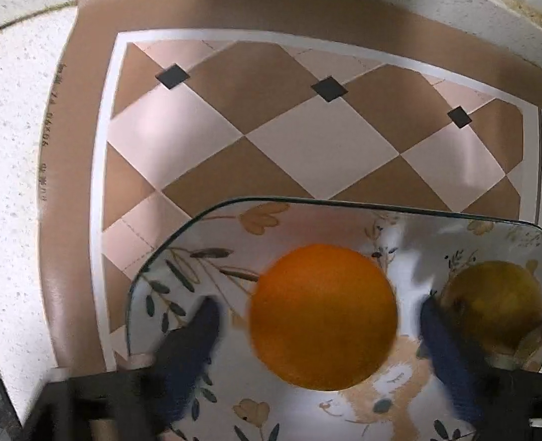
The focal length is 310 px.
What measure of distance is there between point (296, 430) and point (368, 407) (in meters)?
0.05

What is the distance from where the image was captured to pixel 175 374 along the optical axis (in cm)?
8.0

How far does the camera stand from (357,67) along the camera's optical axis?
0.487 ft

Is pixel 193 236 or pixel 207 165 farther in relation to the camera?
pixel 207 165

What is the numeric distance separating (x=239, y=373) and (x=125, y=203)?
110 mm

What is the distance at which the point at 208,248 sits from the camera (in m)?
0.14

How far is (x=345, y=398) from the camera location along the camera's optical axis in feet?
0.53

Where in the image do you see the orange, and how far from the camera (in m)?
[323,317], 0.103 m

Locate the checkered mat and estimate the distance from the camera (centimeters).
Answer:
(266, 141), 15.1 centimeters

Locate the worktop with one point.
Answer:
[5,156]

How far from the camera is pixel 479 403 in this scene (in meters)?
0.06

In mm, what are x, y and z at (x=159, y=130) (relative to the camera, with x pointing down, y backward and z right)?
(-46, -148, -59)

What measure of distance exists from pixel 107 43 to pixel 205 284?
0.15m

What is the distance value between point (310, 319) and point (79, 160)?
0.15m

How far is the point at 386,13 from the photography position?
14.4cm

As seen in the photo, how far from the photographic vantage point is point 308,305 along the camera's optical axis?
0.10m

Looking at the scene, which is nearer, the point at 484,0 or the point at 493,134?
the point at 484,0

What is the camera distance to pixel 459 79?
15.0cm

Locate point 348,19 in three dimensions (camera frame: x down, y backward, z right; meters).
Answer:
(-0.114, -0.144, 0.040)

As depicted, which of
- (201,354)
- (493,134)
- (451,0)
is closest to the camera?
(201,354)
